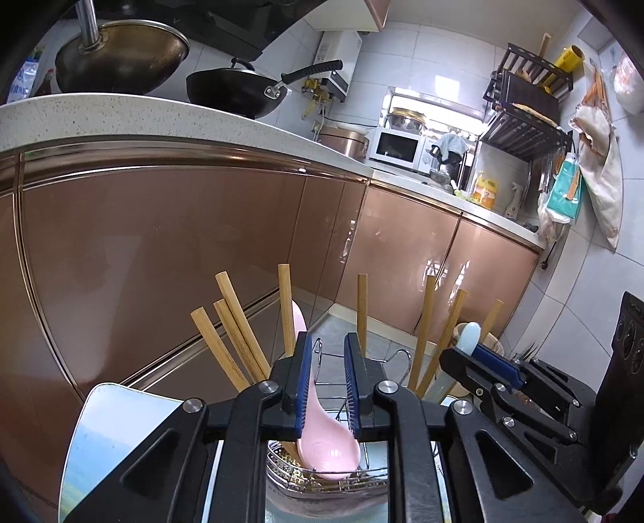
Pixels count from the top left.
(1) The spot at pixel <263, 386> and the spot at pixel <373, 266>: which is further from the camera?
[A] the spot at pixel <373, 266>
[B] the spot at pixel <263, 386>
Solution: A
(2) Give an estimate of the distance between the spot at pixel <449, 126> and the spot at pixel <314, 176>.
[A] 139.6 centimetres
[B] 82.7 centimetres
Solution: A
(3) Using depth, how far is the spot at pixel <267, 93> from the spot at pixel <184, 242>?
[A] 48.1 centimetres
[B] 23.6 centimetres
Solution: A
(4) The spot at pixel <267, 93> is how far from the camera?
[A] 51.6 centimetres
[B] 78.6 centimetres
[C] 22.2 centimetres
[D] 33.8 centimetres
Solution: A
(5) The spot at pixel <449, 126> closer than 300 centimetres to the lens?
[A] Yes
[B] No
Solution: A
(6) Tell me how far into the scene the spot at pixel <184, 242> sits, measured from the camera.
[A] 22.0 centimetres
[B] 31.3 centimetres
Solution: B
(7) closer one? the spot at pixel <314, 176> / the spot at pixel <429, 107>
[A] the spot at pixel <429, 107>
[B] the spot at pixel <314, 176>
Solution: B
